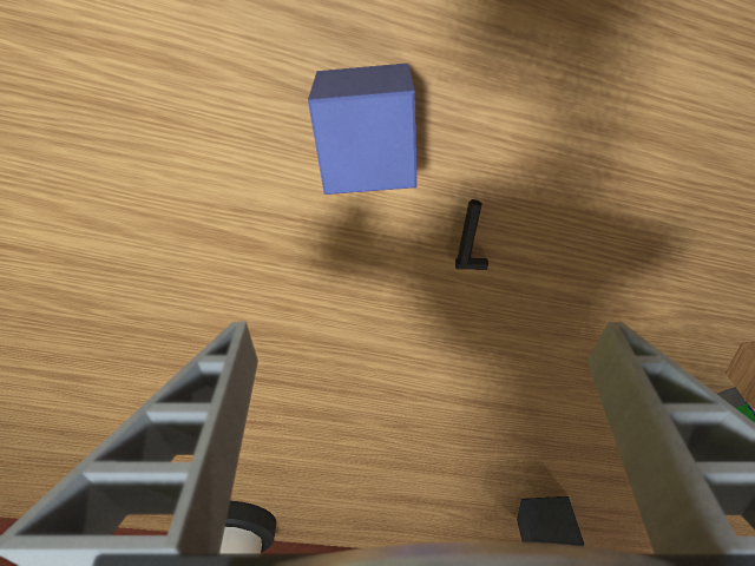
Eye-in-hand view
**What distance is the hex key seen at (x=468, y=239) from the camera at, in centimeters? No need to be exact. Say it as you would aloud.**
Twenty-five centimetres.

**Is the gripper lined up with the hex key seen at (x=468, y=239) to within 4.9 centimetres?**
No.

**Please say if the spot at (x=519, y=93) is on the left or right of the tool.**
Right.

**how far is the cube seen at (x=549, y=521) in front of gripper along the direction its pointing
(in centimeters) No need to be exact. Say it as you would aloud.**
Eight centimetres.

